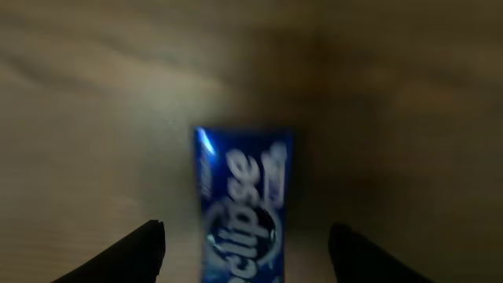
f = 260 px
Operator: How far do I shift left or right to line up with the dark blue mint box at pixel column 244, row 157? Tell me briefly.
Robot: Best guess: 0.3 centimeters to the left.
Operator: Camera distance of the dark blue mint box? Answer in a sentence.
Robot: The dark blue mint box sits about 9.3 centimeters away.
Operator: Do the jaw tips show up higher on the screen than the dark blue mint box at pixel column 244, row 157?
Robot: No.
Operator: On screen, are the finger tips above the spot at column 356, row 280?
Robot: Yes.
